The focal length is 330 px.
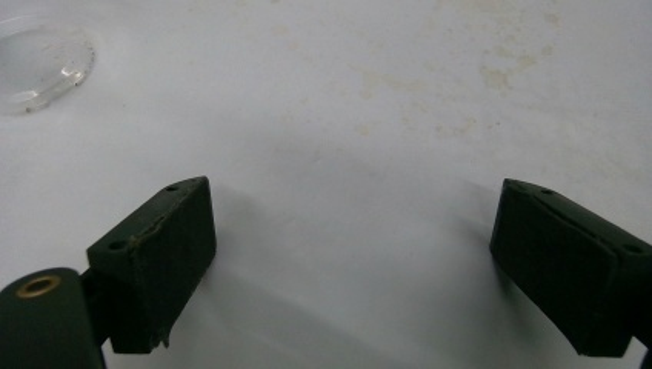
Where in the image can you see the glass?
(42, 65)

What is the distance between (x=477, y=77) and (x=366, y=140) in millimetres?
55

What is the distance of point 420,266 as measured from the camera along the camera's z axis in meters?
0.098

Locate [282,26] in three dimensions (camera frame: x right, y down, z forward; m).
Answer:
(-0.018, -0.068, 0.142)

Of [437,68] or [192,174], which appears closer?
[192,174]

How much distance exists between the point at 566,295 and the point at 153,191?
114mm

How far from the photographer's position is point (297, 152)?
0.377ft

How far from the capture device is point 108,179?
0.360ft

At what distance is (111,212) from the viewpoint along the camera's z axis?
0.104 m

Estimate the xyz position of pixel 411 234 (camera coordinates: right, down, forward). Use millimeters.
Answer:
(27, 15, 103)

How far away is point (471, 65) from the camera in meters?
0.135

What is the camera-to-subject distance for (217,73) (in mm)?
131

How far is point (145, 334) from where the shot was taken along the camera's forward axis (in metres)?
0.062

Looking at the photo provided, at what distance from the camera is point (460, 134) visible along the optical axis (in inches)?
4.70

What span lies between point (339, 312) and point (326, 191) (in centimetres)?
3.7

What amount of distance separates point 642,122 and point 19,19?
9.97 inches

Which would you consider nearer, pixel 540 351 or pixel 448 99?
pixel 540 351
